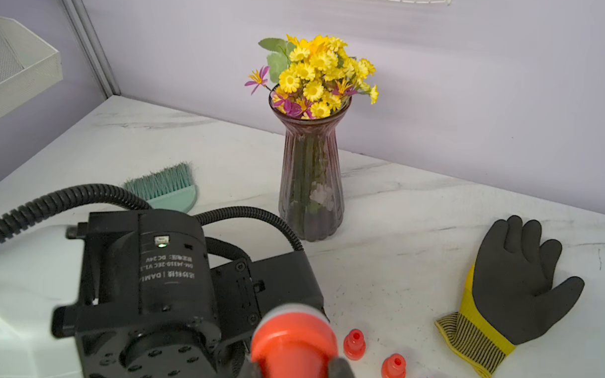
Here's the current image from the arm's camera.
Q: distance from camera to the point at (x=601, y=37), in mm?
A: 419 mm
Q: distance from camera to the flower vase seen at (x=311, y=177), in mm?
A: 441 mm
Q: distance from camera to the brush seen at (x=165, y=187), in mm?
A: 590 mm
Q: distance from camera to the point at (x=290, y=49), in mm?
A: 363 mm
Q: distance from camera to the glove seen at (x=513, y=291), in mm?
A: 443 mm
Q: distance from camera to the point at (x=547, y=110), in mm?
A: 494 mm
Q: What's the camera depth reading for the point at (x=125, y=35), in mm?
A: 717 mm
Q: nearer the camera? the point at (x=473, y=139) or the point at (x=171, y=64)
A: The point at (x=473, y=139)
